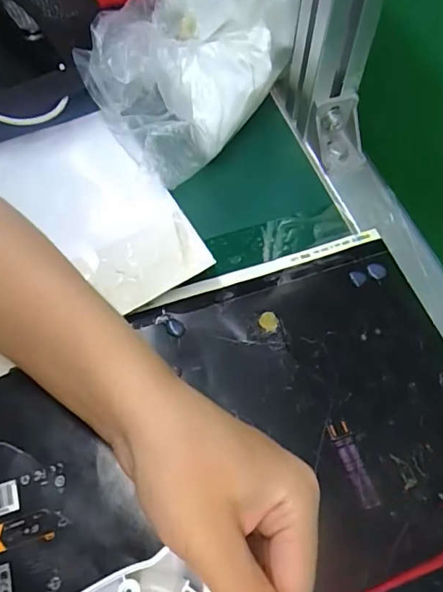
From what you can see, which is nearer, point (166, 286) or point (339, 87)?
point (166, 286)

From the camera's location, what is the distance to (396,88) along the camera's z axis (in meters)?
0.497

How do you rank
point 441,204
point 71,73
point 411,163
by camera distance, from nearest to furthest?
point 71,73
point 411,163
point 441,204

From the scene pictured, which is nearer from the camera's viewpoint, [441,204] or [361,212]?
[361,212]

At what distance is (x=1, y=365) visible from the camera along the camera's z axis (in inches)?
11.87

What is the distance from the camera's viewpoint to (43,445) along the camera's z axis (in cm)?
28.1

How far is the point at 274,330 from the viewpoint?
313 millimetres

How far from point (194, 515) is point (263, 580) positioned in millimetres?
37

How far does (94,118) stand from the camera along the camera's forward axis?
404mm

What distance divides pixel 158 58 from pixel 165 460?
0.924 feet

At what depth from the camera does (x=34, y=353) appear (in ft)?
0.822

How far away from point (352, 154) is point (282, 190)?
3.65 inches

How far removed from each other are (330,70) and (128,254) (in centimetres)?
19.2

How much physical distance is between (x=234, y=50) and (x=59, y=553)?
13.92 inches

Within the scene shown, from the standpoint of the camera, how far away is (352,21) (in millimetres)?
311

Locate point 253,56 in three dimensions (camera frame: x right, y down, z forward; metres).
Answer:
(0.024, -0.182, 0.363)

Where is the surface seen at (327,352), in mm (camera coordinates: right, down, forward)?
(67, 35, 308)

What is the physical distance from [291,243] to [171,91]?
0.467ft

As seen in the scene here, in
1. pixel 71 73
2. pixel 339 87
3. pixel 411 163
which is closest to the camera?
pixel 339 87

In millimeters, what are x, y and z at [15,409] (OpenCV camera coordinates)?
(-124, 68, 291)

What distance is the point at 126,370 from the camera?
0.708ft

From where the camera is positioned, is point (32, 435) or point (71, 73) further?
point (71, 73)

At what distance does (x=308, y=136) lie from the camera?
379 mm
